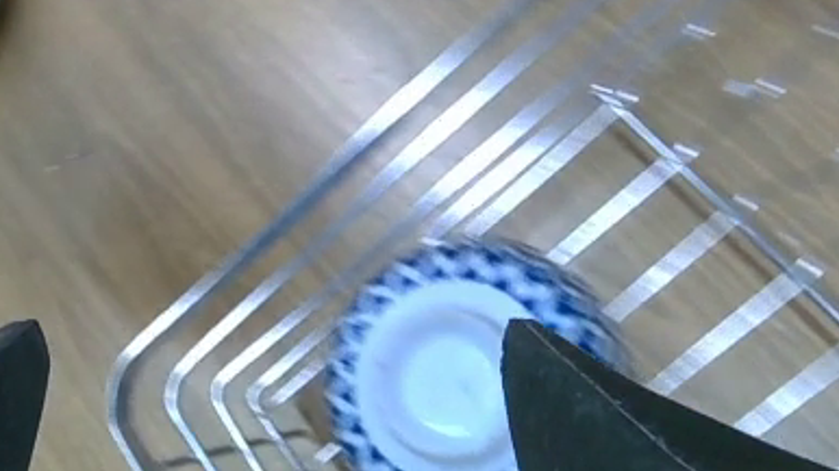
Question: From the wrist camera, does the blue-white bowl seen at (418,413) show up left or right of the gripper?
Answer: right

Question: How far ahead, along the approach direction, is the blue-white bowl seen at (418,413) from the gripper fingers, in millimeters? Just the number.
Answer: 54

